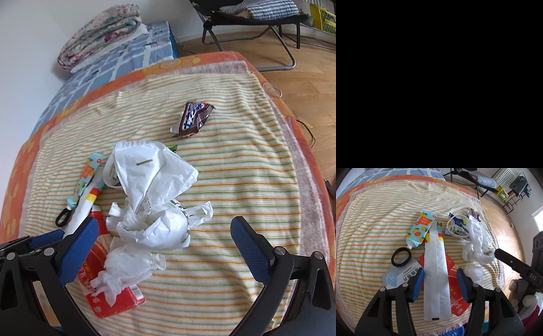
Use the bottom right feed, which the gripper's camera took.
Checking the spot at pixel (395, 242) against the matt white paper sleeve at pixel (436, 271), the farther from the camera turns out to be the spot at pixel (395, 242).
From the lens, the spot at pixel (435, 249) is about 14 centimetres away.
The depth at the spot at pixel (408, 239) is 15 centimetres.
In the depth comparison of the spot at pixel (431, 258) and the spot at pixel (444, 303), the closer one is the spot at pixel (444, 303).
The z-distance from the camera to the spot at pixel (434, 314) is 8 centimetres.
The distance between the camera and the spot at pixel (472, 267) comes out to 16 centimetres.
The estimated distance from the spot at pixel (435, 249) to the matt white paper sleeve at pixel (436, 271) is 4 centimetres.
The segment joining the spot at pixel (444, 303) and the spot at pixel (408, 239) has a length of 13 centimetres.
